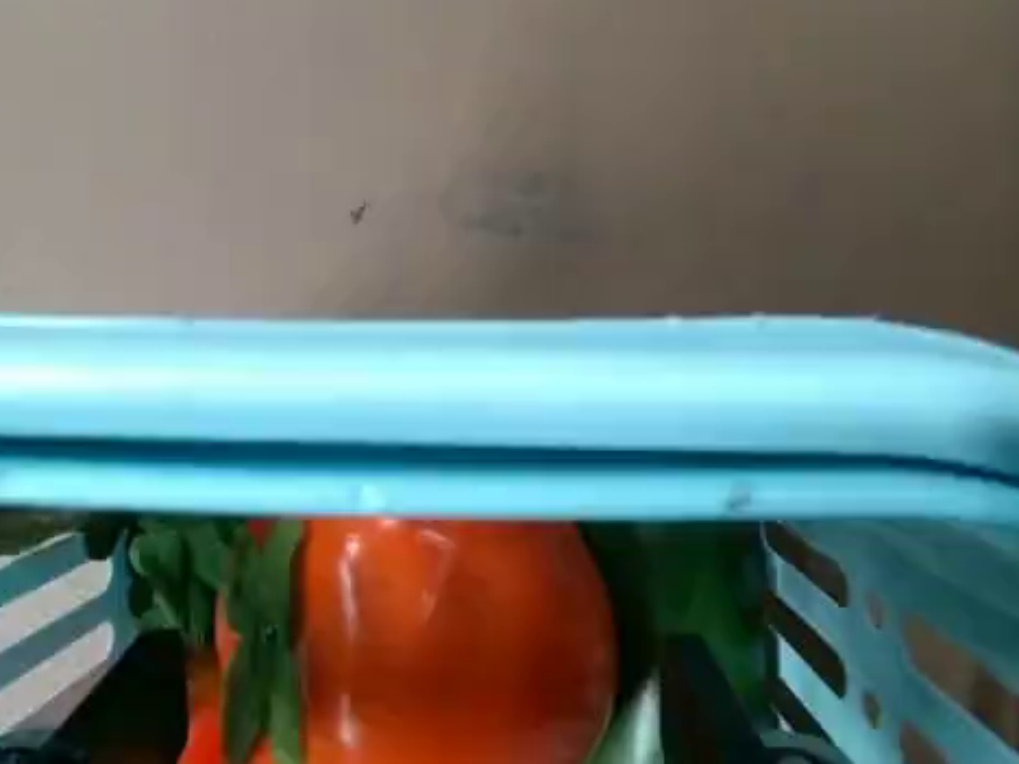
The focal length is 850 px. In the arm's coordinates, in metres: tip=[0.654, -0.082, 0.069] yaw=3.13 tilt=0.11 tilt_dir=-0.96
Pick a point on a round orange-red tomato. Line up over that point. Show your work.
Round orange-red tomato: at (421, 678)
Where the gripper would land: (429, 644)
Gap right in the picture ≈ 0.001 m
Gap up in the picture ≈ 0.001 m
Picture right, in the arm's axes = (cos(yaw), sin(yaw)) = (cos(3.13), sin(3.13)) = (-1.000, 0.012)
Picture up, in the arm's axes = (-sin(yaw), cos(yaw)) = (-0.012, -1.000)
Move = gap right · picture right + gap up · picture up = 0.001 · (-1.000, 0.012) + 0.001 · (-0.012, -1.000) = (-0.001, -0.001) m
Target = tip + move = (0.654, -0.082) + (-0.001, -0.001) = (0.653, -0.083) m
Distance to move = √((-0.001)² + (-0.001)²) = 0.001 m
Lined up already (within 0.02 m)? 0.001 < 0.02, so yes
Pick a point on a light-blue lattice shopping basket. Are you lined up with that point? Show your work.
Light-blue lattice shopping basket: at (430, 410)
Where the gripper would land: (429, 644)
Gap right in the picture ≈ 0.012 m
Gap up in the picture ≈ 0.053 m
Picture right, in the arm's axes = (cos(yaw), sin(yaw)) = (cos(3.13), sin(3.13)) = (-1.000, 0.012)
Picture up, in the arm's axes = (-sin(yaw), cos(yaw)) = (-0.012, -1.000)
Move = gap right · picture right + gap up · picture up = 0.012 · (-1.000, 0.012) + 0.053 · (-0.012, -1.000) = (-0.013, -0.053) m
Target = tip + move = (0.654, -0.082) + (-0.013, -0.053) = (0.641, -0.135) m
Distance to move = √((-0.013)² + (-0.053)²) = 0.055 m
Lined up (within 0.02 m)? 0.055 ≥ 0.02, so no
